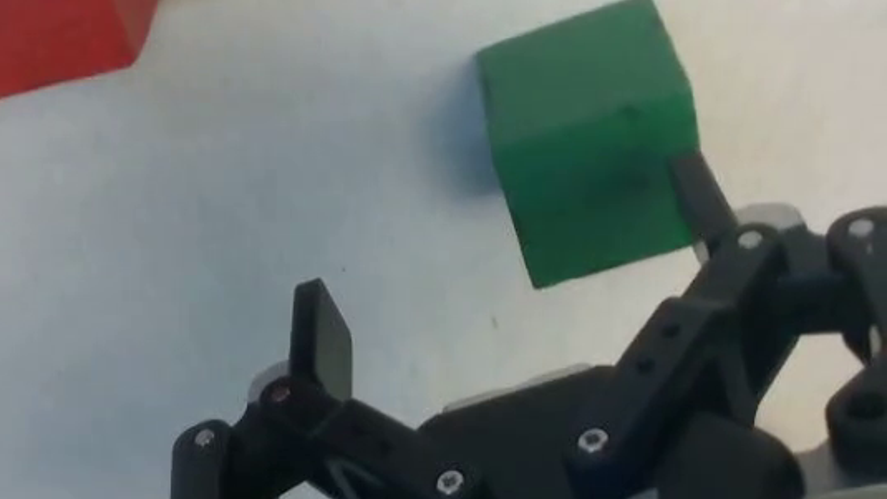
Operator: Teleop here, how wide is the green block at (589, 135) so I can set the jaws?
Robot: 1.9 inches
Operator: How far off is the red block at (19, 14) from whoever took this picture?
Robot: 8.9 inches
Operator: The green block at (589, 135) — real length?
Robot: 2.7 inches
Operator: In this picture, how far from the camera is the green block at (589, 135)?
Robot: 9.6 inches
